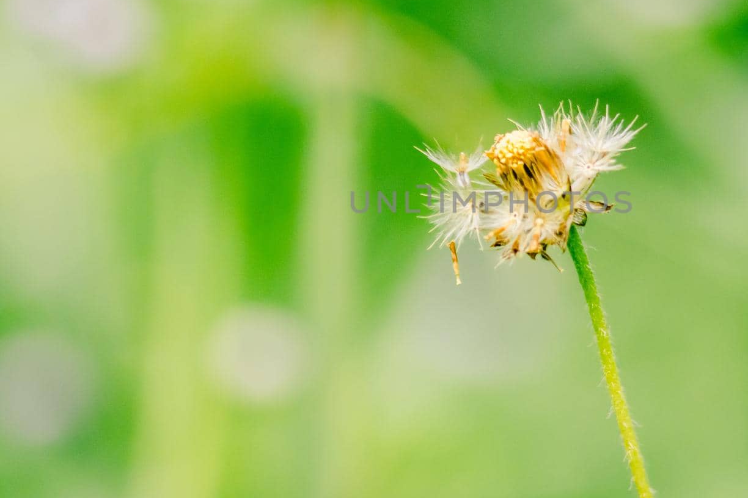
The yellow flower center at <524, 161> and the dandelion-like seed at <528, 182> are 0.2 centimetres apart.
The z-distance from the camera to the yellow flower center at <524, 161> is 8.4 centimetres.
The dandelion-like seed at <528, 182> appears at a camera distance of 8.4 centimetres.
